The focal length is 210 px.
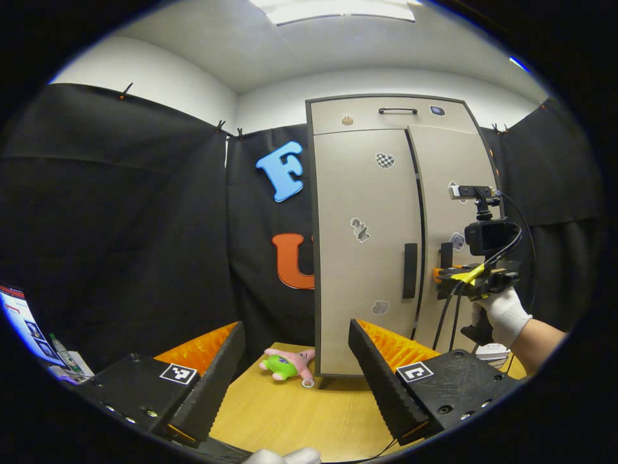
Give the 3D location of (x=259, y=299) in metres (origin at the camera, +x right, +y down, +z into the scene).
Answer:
(-0.264, 0.408, 1.022)

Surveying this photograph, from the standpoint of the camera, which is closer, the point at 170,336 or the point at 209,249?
the point at 170,336

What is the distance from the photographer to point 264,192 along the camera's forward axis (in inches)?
40.94

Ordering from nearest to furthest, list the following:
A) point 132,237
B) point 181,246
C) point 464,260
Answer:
point 464,260
point 132,237
point 181,246

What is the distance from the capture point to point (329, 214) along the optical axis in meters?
0.491

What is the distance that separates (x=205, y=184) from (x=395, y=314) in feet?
3.148

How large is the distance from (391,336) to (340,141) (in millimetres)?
511

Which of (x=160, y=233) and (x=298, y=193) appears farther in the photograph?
(x=298, y=193)

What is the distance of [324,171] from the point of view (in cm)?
49.4

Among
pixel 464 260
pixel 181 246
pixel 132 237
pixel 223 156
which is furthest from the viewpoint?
pixel 223 156

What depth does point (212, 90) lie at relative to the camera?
4.003 feet

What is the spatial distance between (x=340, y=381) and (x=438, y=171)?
2.793 ft

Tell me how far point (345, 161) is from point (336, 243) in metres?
0.232

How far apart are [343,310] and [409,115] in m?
0.636

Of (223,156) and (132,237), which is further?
(223,156)

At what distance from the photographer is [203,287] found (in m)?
0.807

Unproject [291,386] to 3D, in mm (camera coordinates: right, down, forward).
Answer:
(-57, 652, 558)

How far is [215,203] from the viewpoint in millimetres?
926

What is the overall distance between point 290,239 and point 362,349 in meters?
0.901

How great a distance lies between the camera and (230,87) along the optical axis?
1.413m

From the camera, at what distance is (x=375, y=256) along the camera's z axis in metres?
0.470

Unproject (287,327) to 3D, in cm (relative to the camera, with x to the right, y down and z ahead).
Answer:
(-11.3, 58.5, 100.7)

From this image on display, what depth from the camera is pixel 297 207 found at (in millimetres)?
1009
